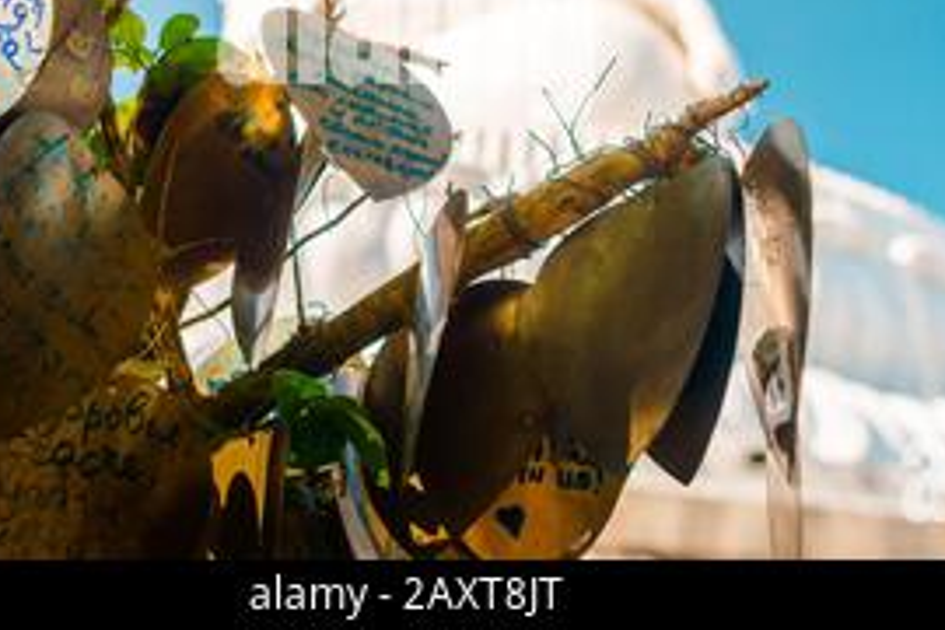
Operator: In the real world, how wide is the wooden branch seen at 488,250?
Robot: around 1.6 cm
